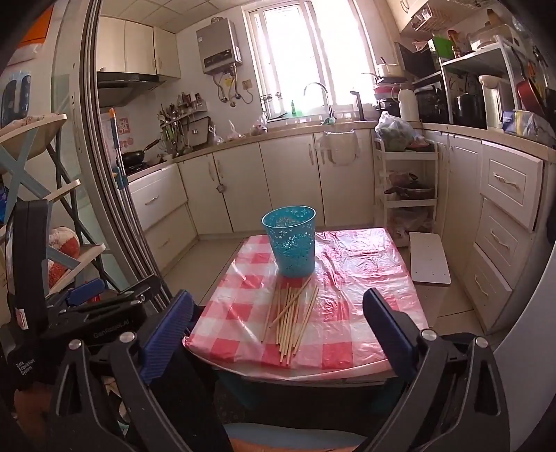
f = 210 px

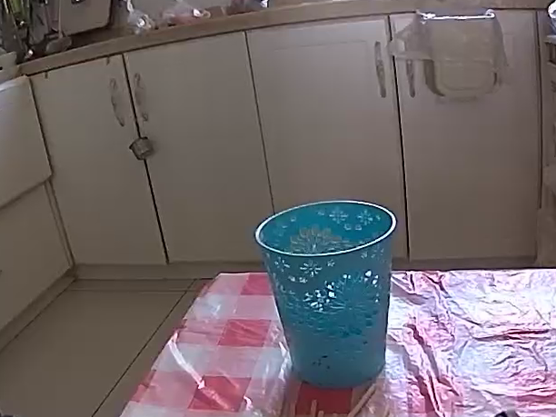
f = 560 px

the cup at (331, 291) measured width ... 112 millimeters
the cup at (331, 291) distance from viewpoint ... 501 millimeters
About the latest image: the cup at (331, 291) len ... 196 millimeters
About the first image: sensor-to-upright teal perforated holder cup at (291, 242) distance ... 501 millimeters
